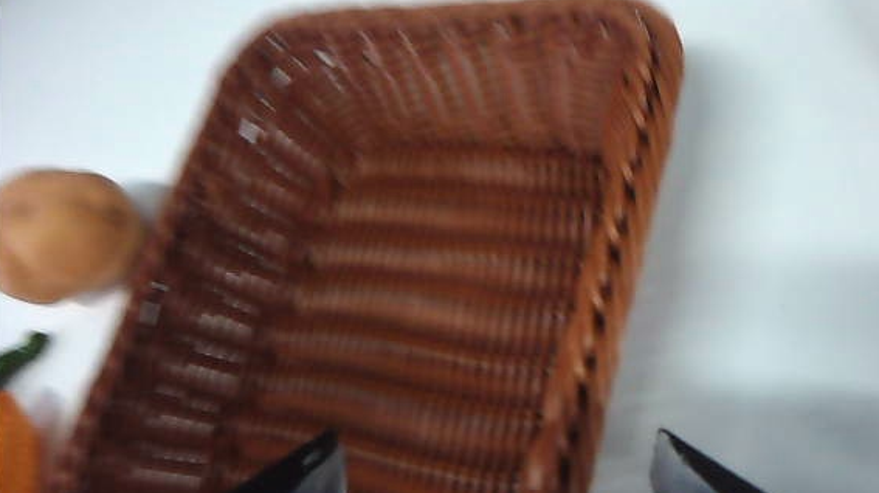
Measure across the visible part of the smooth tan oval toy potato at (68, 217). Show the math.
True size ≈ 5.9 cm
Endpoints: (68, 171), (68, 295)
Size in the image = 295 − 171 = 124 px
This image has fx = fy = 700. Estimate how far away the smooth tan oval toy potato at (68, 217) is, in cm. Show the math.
Depth = focal length × true size ÷ size in the image = 700 × 5.9 ÷ 124 = 33.3 cm
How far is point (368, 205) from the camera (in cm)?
32.4
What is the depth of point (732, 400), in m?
0.245
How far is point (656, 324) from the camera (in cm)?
26.4
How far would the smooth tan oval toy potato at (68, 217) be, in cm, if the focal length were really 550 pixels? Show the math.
Depth = focal length × true size ÷ size in the image = 550 × 5.9 ÷ 124 = 26.2 cm
